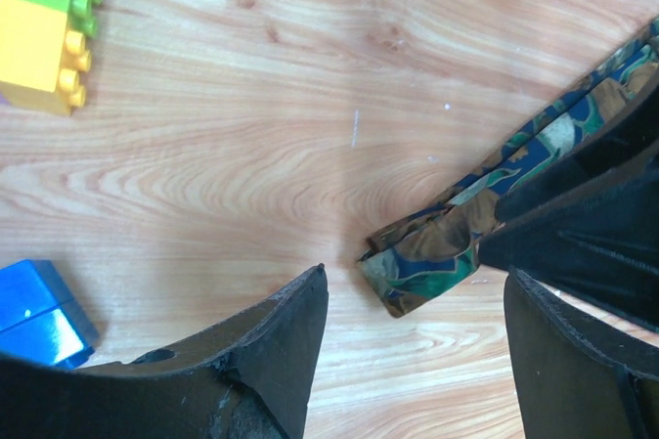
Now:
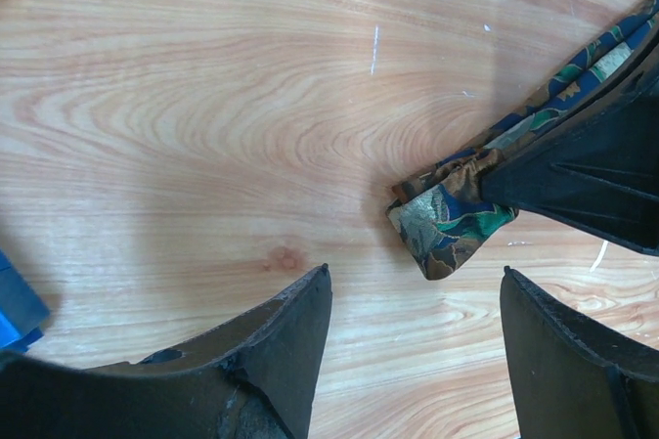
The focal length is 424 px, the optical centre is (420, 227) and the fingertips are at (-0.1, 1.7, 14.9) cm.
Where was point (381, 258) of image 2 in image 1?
[359, 294]
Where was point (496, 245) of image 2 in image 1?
[460, 283]
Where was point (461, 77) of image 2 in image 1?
[427, 146]
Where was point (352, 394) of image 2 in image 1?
[336, 410]
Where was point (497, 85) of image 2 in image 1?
[457, 151]
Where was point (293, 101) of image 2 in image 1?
[290, 169]
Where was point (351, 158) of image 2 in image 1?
[336, 213]
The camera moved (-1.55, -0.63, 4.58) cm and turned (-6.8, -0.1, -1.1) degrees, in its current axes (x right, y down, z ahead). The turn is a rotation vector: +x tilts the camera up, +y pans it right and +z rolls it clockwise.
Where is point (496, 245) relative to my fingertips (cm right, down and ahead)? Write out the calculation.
Match in image 1: (460, 283)
Lens distortion: small
With the camera's turn undone = (460, 283) rotated by (6.8, 0.1, 1.1) degrees = (460, 233)
Shift in x = 460 - 496 = -36 px
Pixels from centre = 460 - 420 = 40 px
Depth = (focal length * move right - pixels from centre * move ahead) / shift = (424 * (-1.55) - 40 * 4.58) / (-36) = (-657.2 - 183.2) / (-36) = -840.4 / (-36) = 23.3 cm
Right of the camera = (x - centre x) * depth / focal length = (496 - 420) * 23.3 / 424 = 4.2 cm
Down from the camera = (y - centre y) * depth / focal length = (245 - 227) * 23.3 / 424 = 1.0 cm
From the fingertips = (right, down, depth) - fingertips = (4.2, 1.0, 23.3) - (-0.1, 1.7, 14.9) = (4.3, -0.7, 8.4) cm
Between the fingers? no
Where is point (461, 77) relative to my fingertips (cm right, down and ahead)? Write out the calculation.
Match in image 1: (427, 146)
Lens distortion: small
With the camera's turn undone = (427, 146) rotated by (6.8, 0.1, 1.1) degrees = (430, 93)
Shift in x = 430 - 461 = -31 px
Pixels from centre = 430 - 420 = 10 px
Depth = (focal length * move right - pixels from centre * move ahead) / shift = (424 * (-1.55) - 10 * 4.58) / (-31) = (-657.2 - 45.8) / (-31) = -703 / (-31) = 22.7 cm
Right of the camera = (x - centre x) * depth / focal length = (461 - 420) * 22.7 / 424 = 2.2 cm
Down from the camera = (y - centre y) * depth / focal length = (77 - 227) * 22.7 / 424 = -8.0 cm
From the fingertips = (right, down, depth) - fingertips = (2.2, -8.0, 22.7) - (-0.1, 1.7, 14.9) = (2.3, -9.7, 7.8) cm
Between the fingers? no
